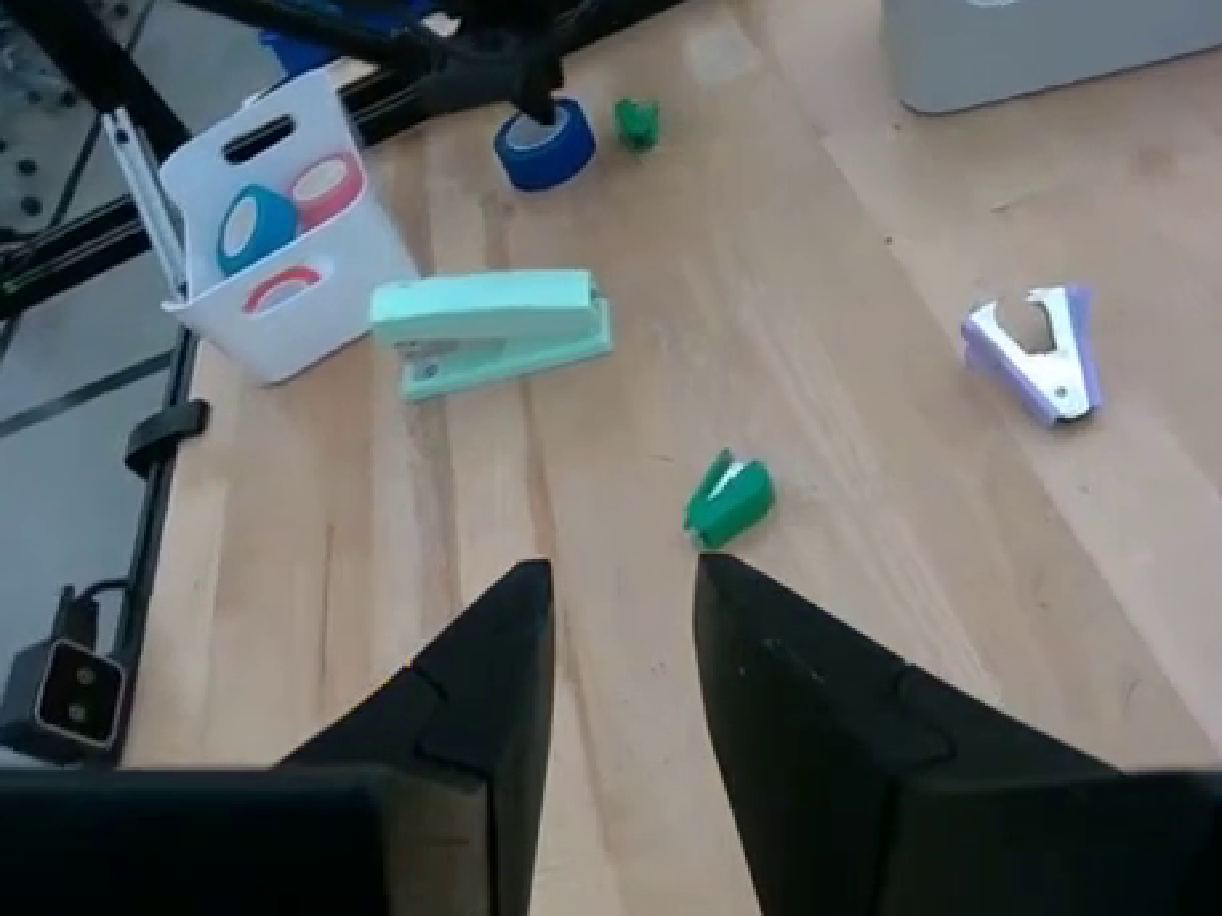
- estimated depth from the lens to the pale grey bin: 15.6 inches
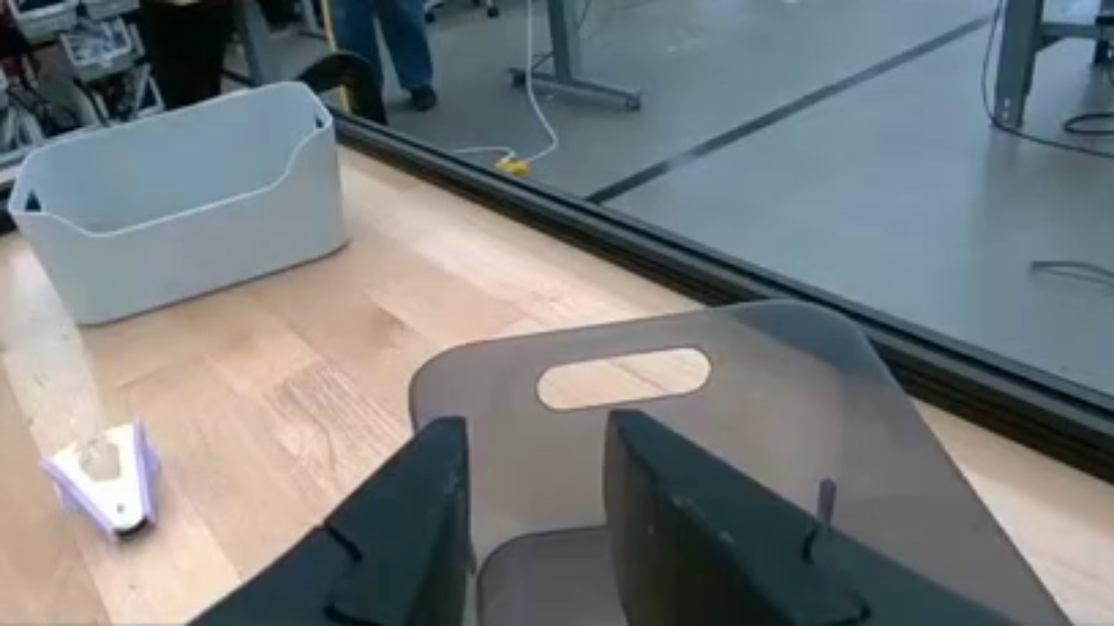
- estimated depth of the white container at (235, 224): 20.6 inches
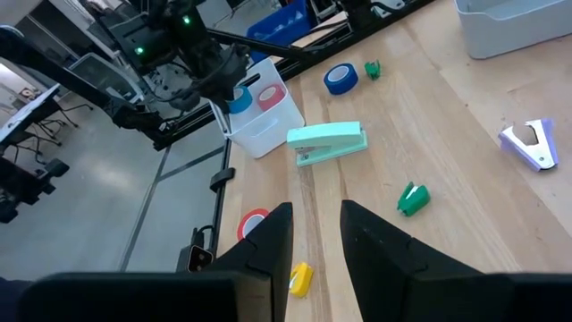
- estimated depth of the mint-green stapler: 17.1 inches
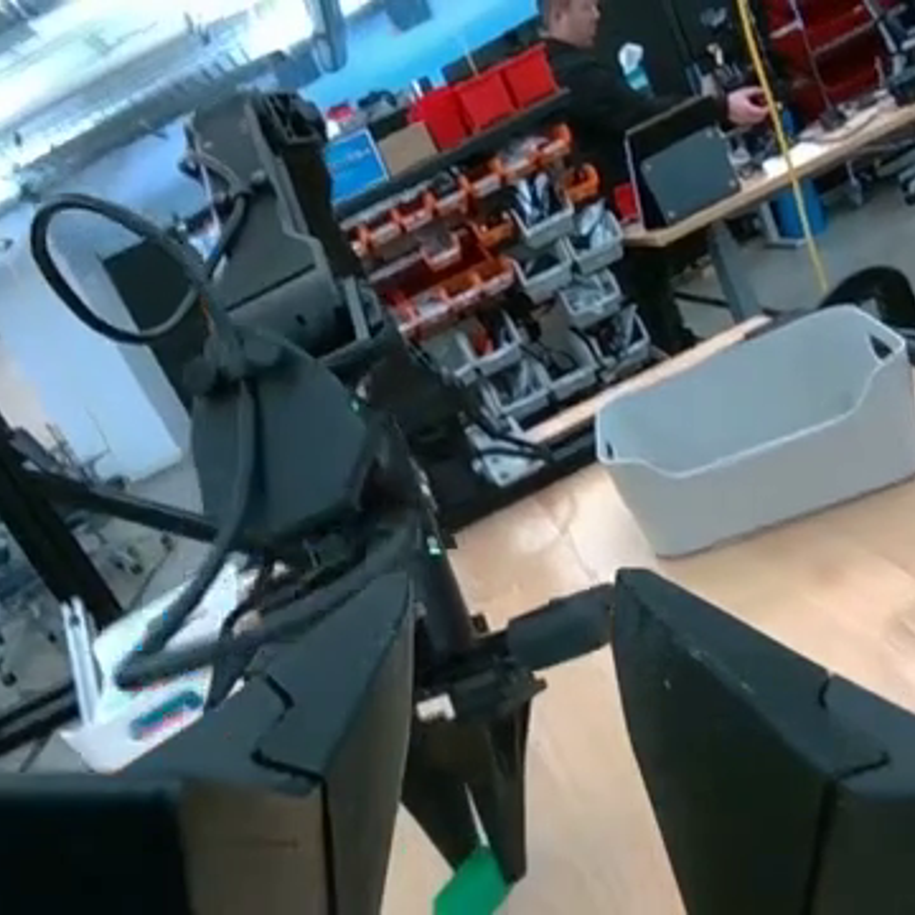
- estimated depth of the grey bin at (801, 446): 19.5 inches
